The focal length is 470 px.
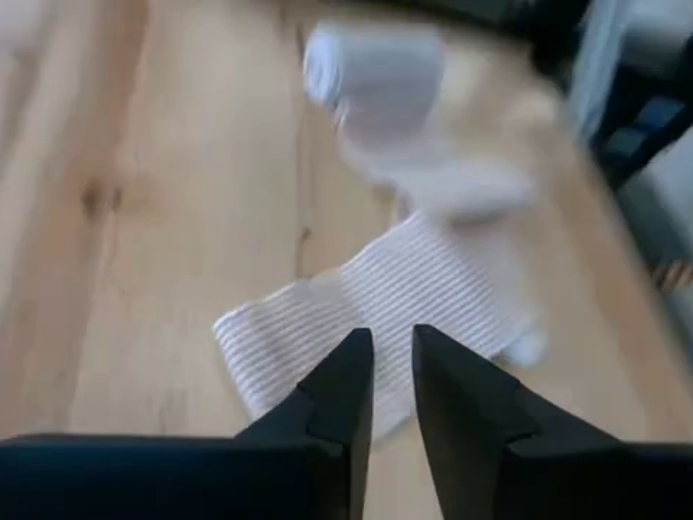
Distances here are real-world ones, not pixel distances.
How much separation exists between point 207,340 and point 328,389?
13.1 centimetres

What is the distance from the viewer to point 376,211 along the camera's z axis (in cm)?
25.8

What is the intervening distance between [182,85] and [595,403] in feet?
0.91

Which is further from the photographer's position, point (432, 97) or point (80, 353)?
point (432, 97)

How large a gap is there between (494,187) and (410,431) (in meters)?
0.17

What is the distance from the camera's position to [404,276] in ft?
0.79

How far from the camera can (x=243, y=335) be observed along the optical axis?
196 millimetres

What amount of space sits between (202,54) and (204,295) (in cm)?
16.0

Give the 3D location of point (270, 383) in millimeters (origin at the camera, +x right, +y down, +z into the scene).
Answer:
(-31, 50, 189)

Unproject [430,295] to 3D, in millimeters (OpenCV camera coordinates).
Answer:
(43, 18, 240)

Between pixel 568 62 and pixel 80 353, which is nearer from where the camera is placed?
pixel 80 353

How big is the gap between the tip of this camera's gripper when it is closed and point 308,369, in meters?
0.10

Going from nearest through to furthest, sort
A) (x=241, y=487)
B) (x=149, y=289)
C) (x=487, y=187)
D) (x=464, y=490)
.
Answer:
(x=241, y=487)
(x=464, y=490)
(x=149, y=289)
(x=487, y=187)

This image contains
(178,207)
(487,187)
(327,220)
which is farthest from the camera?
(487,187)

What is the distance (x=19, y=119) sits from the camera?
0.699ft

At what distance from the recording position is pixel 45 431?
155 millimetres

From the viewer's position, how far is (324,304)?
0.22m

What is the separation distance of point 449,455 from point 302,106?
0.24 m

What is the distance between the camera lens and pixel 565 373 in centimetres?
24.3

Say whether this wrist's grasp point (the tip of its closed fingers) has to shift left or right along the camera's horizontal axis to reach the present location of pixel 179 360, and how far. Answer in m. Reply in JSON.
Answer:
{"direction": "left", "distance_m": 0.075}

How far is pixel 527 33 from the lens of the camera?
0.42 meters

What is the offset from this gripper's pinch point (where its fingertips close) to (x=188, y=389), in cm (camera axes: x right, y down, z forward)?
(-7.0, 2.9, 6.8)

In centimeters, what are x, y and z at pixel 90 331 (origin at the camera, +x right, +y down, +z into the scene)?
(-9.7, 2.7, 17.6)

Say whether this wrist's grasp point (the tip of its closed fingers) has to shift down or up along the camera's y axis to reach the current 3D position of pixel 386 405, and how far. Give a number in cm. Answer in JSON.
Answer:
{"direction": "down", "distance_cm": 4.2}

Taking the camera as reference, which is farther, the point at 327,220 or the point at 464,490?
the point at 327,220

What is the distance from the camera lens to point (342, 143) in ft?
0.91
